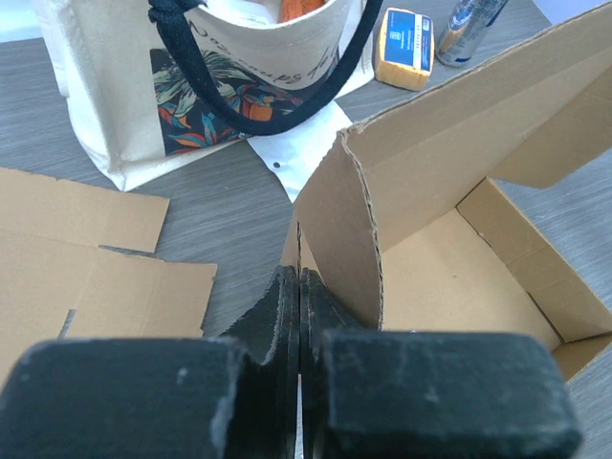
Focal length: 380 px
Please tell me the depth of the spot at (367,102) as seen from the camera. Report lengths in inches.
The spot at (367,102) sits about 18.6 inches away.
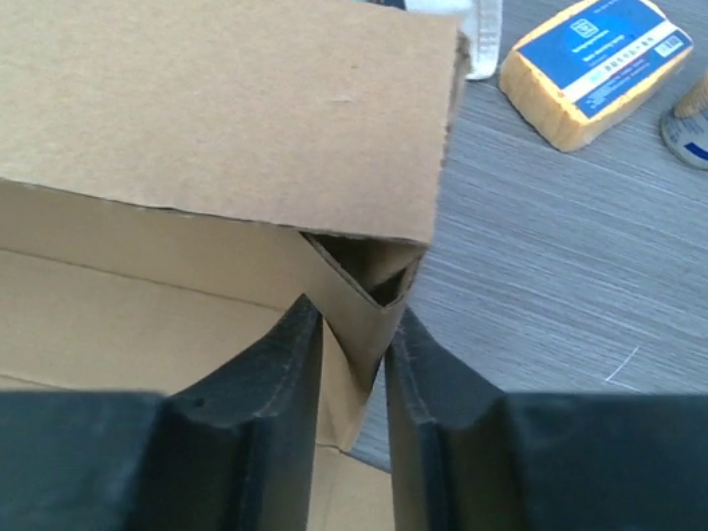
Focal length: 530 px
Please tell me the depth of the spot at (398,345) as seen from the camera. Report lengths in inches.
The spot at (398,345) sits about 4.2 inches away.
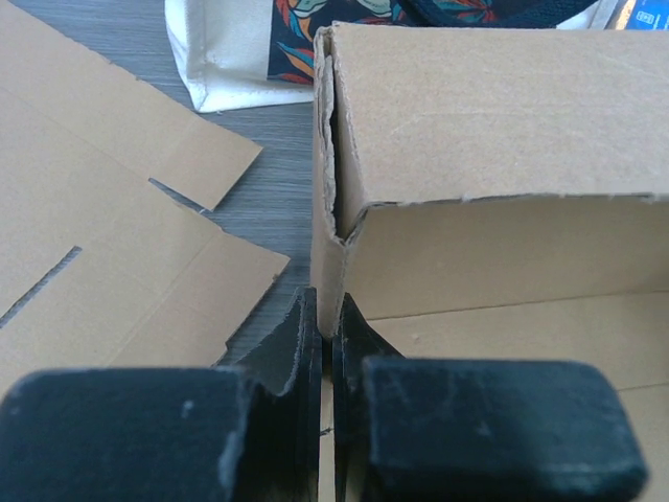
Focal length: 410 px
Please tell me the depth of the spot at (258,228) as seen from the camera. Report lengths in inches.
The spot at (258,228) sits about 10.5 inches away.
